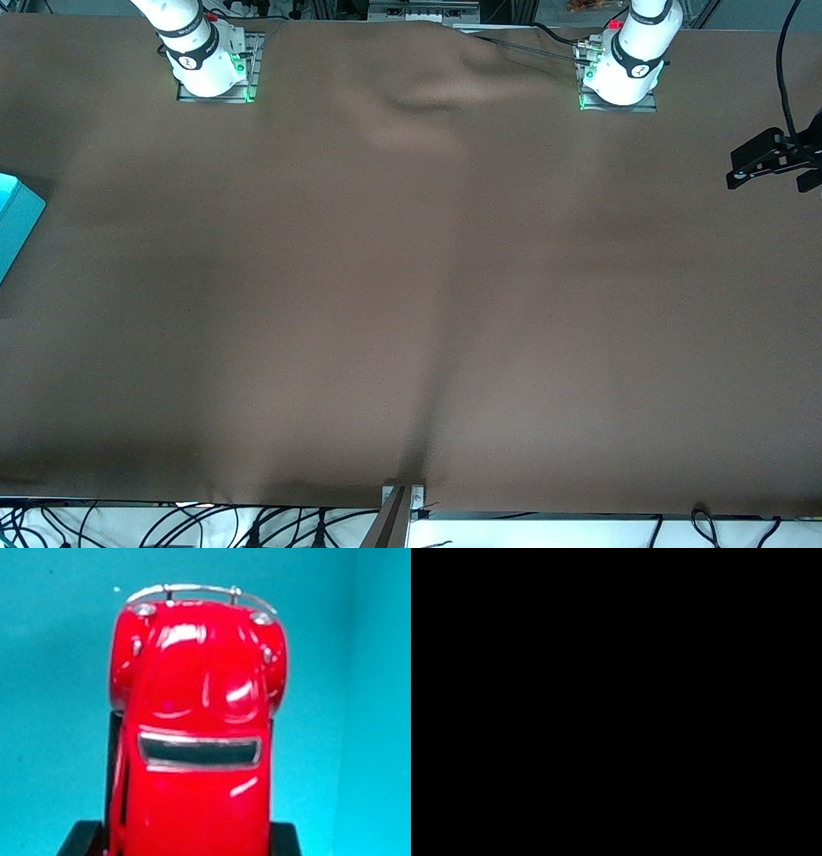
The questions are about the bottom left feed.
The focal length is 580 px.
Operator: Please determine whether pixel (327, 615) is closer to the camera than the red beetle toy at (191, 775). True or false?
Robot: false
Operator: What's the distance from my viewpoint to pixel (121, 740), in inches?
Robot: 5.5 inches.
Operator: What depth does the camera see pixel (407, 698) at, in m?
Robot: That's 0.244 meters.
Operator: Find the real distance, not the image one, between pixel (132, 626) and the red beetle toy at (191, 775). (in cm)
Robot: My estimate is 4.1 centimeters.
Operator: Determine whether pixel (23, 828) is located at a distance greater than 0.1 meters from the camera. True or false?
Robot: true
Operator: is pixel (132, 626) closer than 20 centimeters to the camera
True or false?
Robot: true
